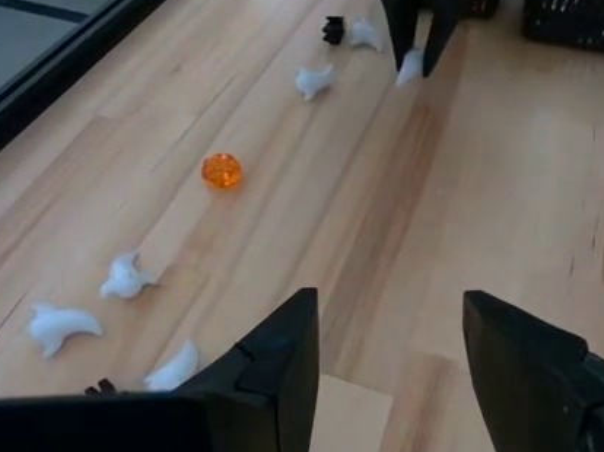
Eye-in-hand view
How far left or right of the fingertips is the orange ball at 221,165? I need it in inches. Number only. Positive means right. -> -4.0
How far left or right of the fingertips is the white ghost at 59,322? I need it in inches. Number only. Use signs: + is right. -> -6.4
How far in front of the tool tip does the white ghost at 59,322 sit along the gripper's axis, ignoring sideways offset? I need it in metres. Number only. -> 0.104
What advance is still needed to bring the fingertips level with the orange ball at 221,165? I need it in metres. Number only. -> 0.188
